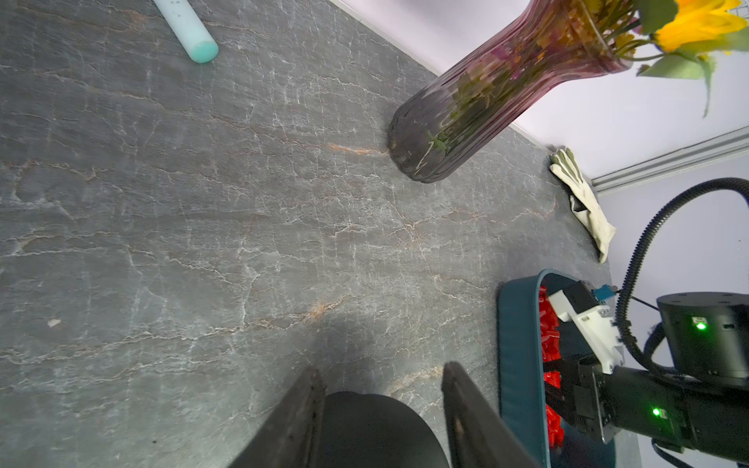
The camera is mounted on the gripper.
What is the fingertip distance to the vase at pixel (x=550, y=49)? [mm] Approximately 238mm.
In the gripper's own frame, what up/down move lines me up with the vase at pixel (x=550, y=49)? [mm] 112mm up.
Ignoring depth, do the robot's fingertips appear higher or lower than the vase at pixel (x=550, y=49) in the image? Lower.
